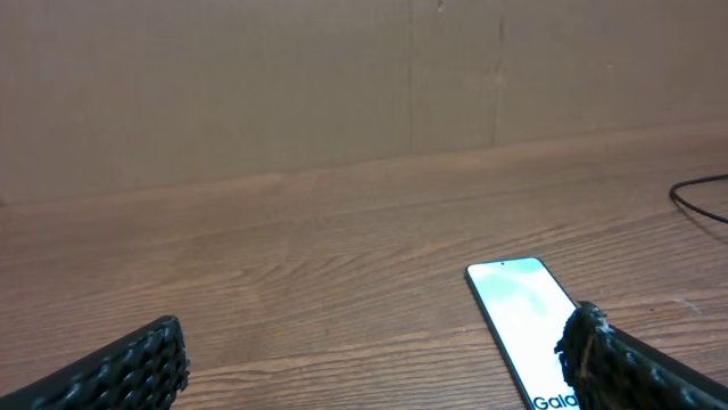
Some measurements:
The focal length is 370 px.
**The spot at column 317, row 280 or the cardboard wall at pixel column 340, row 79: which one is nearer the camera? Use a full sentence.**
From the camera's viewpoint, the closer of the spot at column 317, row 280 and the cardboard wall at pixel column 340, row 79 is the spot at column 317, row 280.

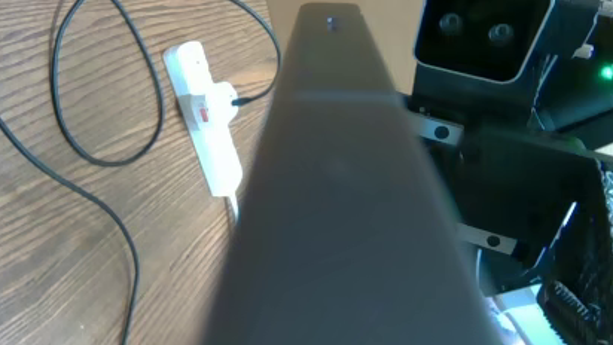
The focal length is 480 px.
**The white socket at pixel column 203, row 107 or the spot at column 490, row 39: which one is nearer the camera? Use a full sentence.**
From the camera's viewpoint, the closer of the white socket at pixel column 203, row 107 and the spot at column 490, row 39 is the spot at column 490, row 39.

